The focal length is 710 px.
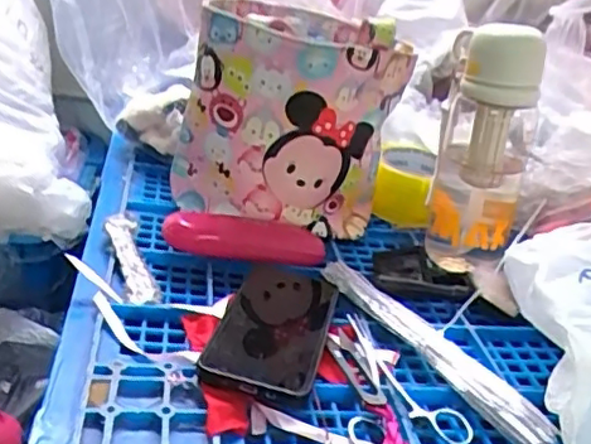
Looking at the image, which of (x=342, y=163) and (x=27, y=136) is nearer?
(x=342, y=163)

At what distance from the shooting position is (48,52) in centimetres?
103.6

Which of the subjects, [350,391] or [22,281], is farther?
[22,281]

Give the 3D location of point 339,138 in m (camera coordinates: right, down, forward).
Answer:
(0.040, -0.076, 0.639)

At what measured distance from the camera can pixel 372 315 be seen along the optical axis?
0.58 metres

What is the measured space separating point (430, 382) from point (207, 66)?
1.072 ft

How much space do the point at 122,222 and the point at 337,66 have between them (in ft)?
0.77

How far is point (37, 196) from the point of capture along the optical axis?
2.906ft

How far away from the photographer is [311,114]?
24.29 inches

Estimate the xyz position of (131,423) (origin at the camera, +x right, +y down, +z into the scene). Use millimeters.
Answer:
(-103, 126, 440)

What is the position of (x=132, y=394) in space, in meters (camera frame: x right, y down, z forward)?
(-0.107, 0.113, 0.463)

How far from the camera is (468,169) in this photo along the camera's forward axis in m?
0.68

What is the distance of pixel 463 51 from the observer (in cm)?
64.7

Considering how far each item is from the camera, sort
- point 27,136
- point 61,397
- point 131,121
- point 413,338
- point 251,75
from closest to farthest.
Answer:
1. point 61,397
2. point 413,338
3. point 251,75
4. point 131,121
5. point 27,136

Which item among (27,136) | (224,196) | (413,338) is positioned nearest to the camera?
(413,338)

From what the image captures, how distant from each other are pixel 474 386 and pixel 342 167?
0.23 meters

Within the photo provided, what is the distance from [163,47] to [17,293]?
0.41 m

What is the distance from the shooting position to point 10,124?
88.1 centimetres

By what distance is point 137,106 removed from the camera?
30.05 inches

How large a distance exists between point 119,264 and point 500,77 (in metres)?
0.36

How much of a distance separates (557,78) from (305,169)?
0.26m

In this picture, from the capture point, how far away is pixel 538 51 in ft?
1.83

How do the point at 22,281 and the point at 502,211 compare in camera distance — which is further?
the point at 22,281
